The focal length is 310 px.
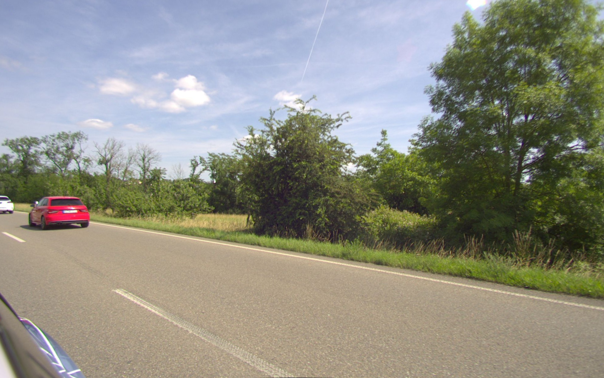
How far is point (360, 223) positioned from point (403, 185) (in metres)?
12.3

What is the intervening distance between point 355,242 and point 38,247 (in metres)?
10.2

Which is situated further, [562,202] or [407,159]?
[407,159]

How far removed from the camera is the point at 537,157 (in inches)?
459

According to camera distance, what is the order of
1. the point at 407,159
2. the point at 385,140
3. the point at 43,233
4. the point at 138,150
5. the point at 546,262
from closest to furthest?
the point at 546,262
the point at 43,233
the point at 407,159
the point at 385,140
the point at 138,150

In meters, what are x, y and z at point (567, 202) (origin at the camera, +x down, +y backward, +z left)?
(0.54, -12.02, -10.33)

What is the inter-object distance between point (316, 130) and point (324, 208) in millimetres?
2800

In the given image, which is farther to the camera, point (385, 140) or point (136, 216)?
point (385, 140)

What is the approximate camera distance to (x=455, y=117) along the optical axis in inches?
583

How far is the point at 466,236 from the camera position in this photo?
40.1ft

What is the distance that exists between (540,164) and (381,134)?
15.3 metres

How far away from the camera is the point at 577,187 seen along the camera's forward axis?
1391 cm

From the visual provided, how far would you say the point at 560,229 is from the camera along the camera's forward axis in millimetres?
12211

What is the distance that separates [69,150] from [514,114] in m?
94.3

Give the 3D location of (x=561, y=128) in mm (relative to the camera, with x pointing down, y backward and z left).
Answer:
(-1812, -9863, -8283)

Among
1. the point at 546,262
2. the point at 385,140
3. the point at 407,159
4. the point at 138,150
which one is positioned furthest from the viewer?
the point at 138,150

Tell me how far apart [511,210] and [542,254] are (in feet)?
6.96

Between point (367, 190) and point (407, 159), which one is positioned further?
point (407, 159)

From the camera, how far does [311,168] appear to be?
1152cm

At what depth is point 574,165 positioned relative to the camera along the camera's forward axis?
12.7 meters

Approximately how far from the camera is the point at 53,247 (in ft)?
29.7

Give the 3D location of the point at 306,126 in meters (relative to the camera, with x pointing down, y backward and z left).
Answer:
(-2.15, -11.32, -0.34)

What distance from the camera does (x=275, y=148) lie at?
45.7ft
